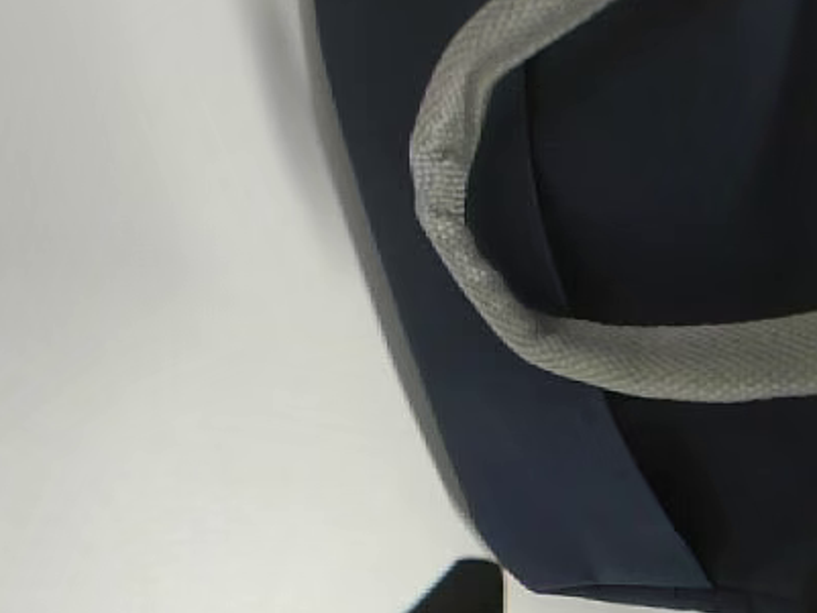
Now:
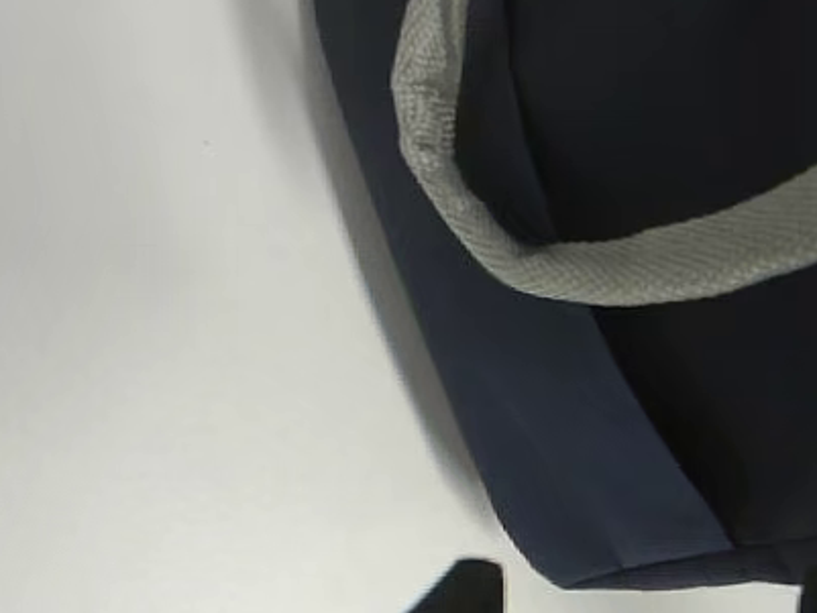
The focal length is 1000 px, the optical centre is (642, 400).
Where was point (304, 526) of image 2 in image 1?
[304, 529]
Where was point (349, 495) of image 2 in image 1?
[349, 499]
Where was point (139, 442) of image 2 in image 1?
[142, 445]
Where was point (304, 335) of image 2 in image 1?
[306, 339]
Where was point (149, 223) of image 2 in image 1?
[154, 228]
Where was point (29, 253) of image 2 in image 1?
[35, 258]
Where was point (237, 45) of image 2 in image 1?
[241, 54]
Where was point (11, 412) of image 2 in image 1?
[16, 415]
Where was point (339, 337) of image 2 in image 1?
[340, 342]
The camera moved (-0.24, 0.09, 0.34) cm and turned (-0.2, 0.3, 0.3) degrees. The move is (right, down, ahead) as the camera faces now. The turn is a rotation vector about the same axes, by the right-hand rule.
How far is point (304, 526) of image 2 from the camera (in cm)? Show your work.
Match in image 1: (304, 529)
Lens distortion: small
Corrected for the turn = (304, 529) rotated by (0.2, -0.3, -0.3) degrees = (299, 527)
Shift in x = 299 - 304 = -5 px, too small to triangulate
Estimated depth ≈ 32.0 cm
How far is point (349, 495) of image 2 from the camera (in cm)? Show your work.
Match in image 1: (349, 499)
Lens distortion: small
Corrected for the turn = (349, 499) rotated by (0.2, -0.3, -0.3) degrees = (344, 497)
Shift in x = 344 - 349 = -5 px, too small to triangulate
Estimated depth ≈ 32.8 cm
